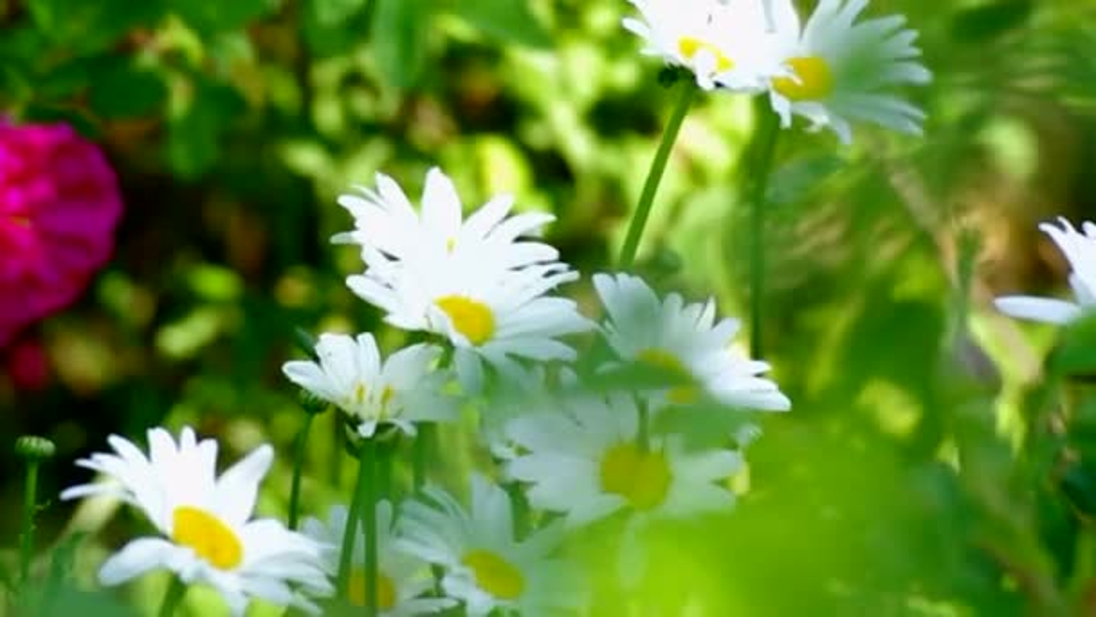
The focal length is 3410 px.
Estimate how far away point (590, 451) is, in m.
0.759
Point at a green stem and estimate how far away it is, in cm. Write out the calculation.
Position in the image: (758, 217)
Edges: (754, 358), (765, 100)
Span in pixels = √((765 - 754)² + (358 - 100)²) = 258 px
Physical span ≈ 6.6 cm
Distance = focal length × physical span / span in pixels = 3410 × 6.6 / 258 = 87.2 cm
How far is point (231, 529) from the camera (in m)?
0.730
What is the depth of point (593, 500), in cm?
74.5
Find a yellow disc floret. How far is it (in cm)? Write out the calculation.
Position in the image: (206, 536)
Edges: (173, 513), (240, 561)
Span in pixels = √((240 - 173)² + (561 - 513)²) = 82 px
Physical span ≈ 1.7 cm
Distance = focal length × physical span / span in pixels = 3410 × 1.7 / 82 = 70.7 cm
